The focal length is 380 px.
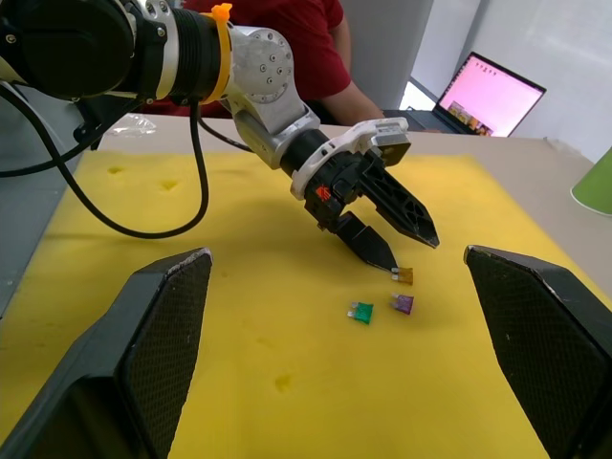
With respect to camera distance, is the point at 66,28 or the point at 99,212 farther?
the point at 99,212

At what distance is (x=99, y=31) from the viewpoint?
194mm

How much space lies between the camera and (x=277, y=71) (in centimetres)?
28.6

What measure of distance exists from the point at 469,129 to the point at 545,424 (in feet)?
4.416

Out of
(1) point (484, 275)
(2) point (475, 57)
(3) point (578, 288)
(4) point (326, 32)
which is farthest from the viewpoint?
(2) point (475, 57)

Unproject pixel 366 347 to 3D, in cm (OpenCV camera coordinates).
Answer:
(4.2, 8.2, 26.8)

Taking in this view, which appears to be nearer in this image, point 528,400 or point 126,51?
point 528,400

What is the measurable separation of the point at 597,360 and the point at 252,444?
0.637ft

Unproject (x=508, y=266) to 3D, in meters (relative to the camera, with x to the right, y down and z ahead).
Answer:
(0.045, 0.008, 0.084)

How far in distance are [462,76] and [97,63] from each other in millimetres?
1371

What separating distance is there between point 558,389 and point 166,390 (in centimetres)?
7.2

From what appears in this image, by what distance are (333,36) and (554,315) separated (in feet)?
3.598

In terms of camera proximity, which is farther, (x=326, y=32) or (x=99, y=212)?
(x=326, y=32)

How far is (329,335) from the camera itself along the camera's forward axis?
0.891 ft

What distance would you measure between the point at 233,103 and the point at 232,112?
0.45 inches

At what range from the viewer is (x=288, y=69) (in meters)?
0.292

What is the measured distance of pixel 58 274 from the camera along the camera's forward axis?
0.909 ft

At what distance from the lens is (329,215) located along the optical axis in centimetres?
30.5

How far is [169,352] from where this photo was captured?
0.072 metres

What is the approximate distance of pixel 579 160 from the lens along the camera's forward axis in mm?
653

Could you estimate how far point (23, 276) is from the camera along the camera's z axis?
0.895 ft

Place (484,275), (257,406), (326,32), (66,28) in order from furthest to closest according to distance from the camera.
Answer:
(326,32), (257,406), (66,28), (484,275)

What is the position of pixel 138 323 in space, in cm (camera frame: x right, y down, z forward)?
(-2.8, 1.5, 6.3)
